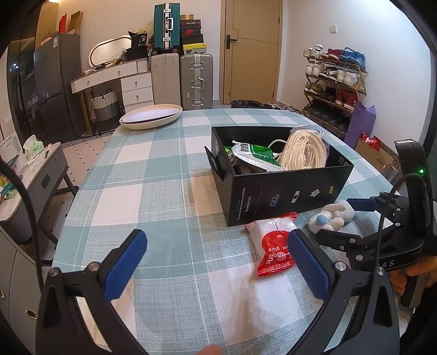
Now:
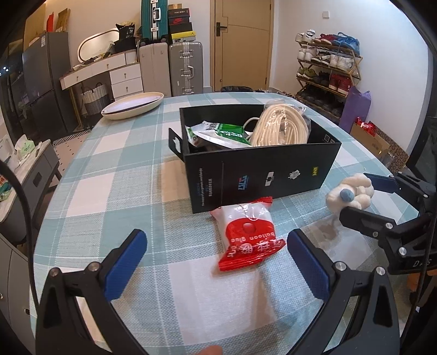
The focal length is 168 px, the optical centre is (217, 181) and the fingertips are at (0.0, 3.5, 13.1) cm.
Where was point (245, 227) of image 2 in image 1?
[278, 238]
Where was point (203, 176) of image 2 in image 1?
[244, 194]
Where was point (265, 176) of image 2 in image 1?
[292, 194]
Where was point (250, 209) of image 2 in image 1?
[280, 222]
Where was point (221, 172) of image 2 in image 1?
[260, 191]
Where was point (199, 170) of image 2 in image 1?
[243, 189]
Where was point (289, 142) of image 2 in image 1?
[311, 165]
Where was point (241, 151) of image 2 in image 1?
[278, 174]
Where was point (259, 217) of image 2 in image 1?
[287, 229]
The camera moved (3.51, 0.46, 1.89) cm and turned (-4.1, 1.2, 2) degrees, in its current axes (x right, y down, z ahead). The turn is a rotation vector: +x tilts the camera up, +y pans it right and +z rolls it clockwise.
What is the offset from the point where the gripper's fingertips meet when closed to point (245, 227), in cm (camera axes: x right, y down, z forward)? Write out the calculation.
In image 1: (278, 238)
Lens distortion: too large to triangulate
Estimated depth ≈ 13.9 cm
Right of the camera = (x - centre x) × depth / focal length = (245 - 217) × 13.9 / 168 = 2.3 cm
Down from the camera = (y - centre y) × depth / focal length = (227 - 181) × 13.9 / 168 = 3.8 cm
From the fingertips = (right, down, depth) - fingertips = (2.3, 3.8, 13.9) - (0.0, 3.5, 13.1) = (2.3, 0.3, 0.8) cm
If I closed now, would that point be between the fingertips? maybe
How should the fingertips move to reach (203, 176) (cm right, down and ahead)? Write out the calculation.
In image 1: (244, 194)
Lens distortion: small
Without the rotation = (244, 194) rotated by (4.1, -1.2, -2) degrees = (241, 181)
Parallax in x = 241 - 203 = 38 px
Pixels from centre = 241 - 217 = 24 px
Depth = (focal length × move right - pixels from centre × move ahead) / parallax = (168 × 3.51 - 24 × 1.89) / 38 = (589.68 - 45.36) / 38 = 544.32 / 38 = 14.3 cm
Right of the camera = (x - centre x) × depth / focal length = (203 - 217) × 14.3 / 168 = -1.2 cm
Down from the camera = (y - centre y) × depth / focal length = (176 - 181) × 14.3 / 168 = -0.4 cm
From the fingertips = (right, down, depth) - fingertips = (-1.2, -0.4, 14.3) - (0.0, 3.5, 13.1) = (-1.2, -3.9, 1.2) cm
If I closed now, would that point be between the fingertips? no
